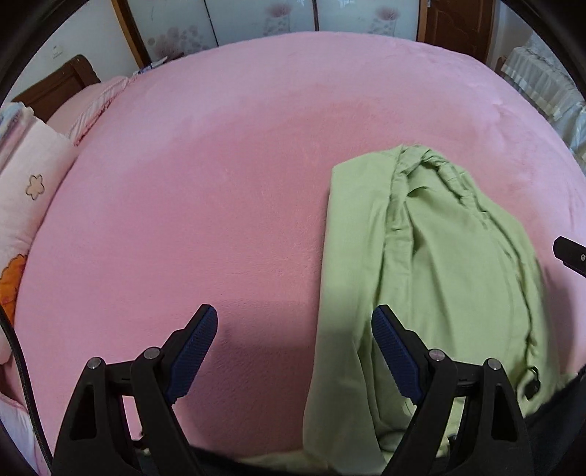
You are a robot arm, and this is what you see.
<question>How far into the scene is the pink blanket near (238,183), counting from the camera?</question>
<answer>0.248 m.</answer>
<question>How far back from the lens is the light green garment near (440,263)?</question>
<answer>0.141 m.</answer>
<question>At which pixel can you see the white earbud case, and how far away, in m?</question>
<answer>I don't see any white earbud case in this image.</answer>
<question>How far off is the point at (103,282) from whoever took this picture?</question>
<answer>0.217 m.</answer>
